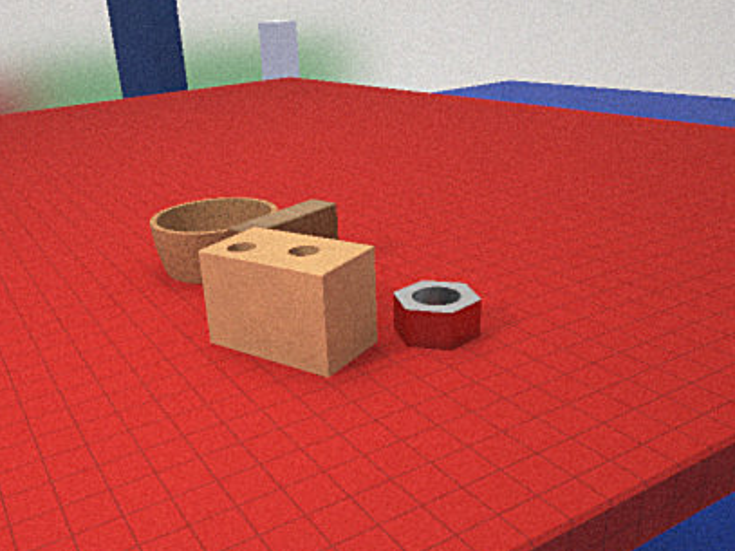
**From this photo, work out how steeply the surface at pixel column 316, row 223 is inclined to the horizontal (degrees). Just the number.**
89

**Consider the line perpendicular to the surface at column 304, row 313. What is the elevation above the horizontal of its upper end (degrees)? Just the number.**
0

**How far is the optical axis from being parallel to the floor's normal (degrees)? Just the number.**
69

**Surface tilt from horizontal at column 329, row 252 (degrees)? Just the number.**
1

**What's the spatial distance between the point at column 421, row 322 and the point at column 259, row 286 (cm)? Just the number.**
8

